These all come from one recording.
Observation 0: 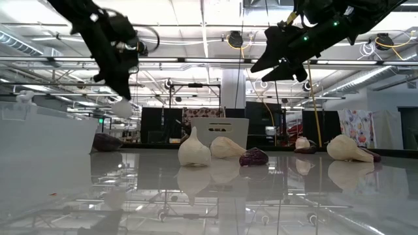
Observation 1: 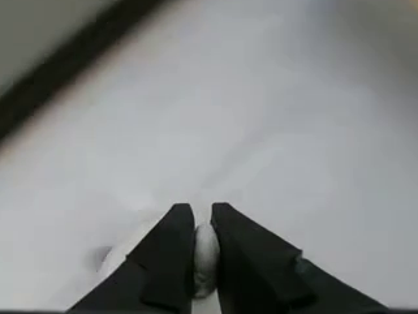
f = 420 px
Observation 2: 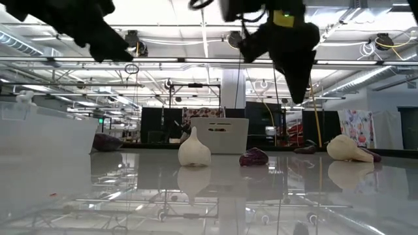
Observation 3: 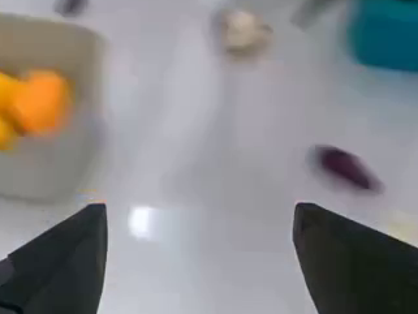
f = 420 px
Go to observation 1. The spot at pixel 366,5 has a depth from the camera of 11.2 in.
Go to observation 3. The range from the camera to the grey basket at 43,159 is 11.2 in.
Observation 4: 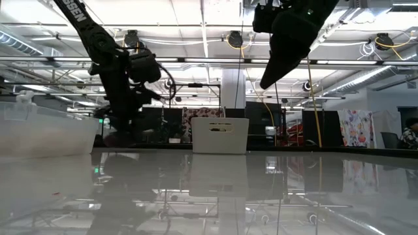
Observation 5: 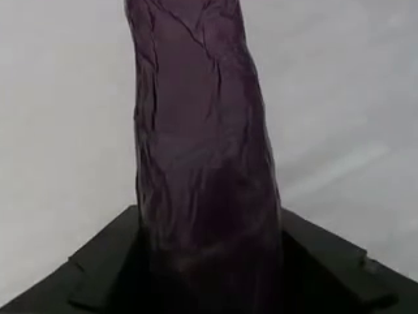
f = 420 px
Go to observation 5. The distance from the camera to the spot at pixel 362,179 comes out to 5.3 in.
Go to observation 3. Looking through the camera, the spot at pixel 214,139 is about 16.0 in away.
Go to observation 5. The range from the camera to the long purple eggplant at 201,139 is 3.3 in.
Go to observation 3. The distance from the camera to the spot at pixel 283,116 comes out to 17.5 in.
